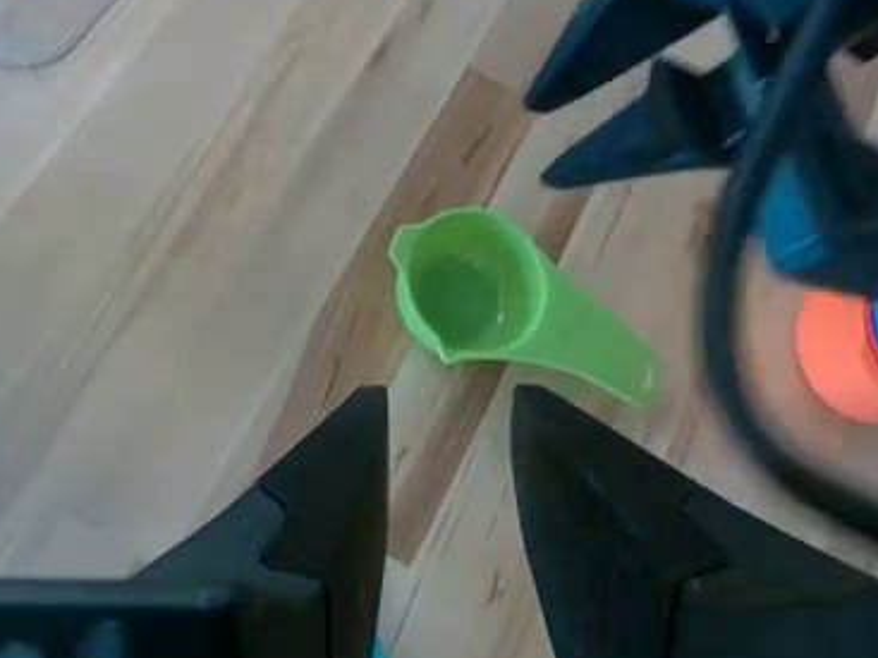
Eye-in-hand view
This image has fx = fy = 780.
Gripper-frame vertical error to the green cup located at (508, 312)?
down by 75 mm
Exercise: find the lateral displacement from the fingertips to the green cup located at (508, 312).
right by 44 mm
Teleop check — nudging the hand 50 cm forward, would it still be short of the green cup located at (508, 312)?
no
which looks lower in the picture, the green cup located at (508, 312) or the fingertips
the fingertips
